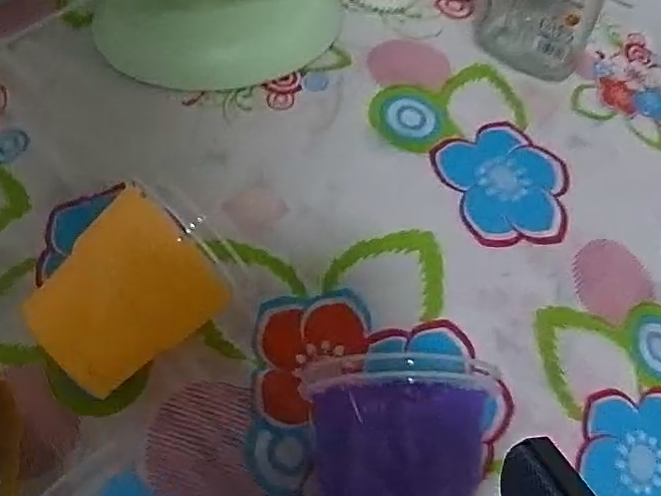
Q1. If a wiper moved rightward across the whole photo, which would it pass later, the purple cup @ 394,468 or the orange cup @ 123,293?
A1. the purple cup

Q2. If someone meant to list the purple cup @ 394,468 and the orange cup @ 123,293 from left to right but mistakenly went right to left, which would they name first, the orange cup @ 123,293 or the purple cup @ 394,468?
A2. the purple cup

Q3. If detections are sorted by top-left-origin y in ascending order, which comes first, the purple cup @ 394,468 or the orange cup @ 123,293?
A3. the orange cup

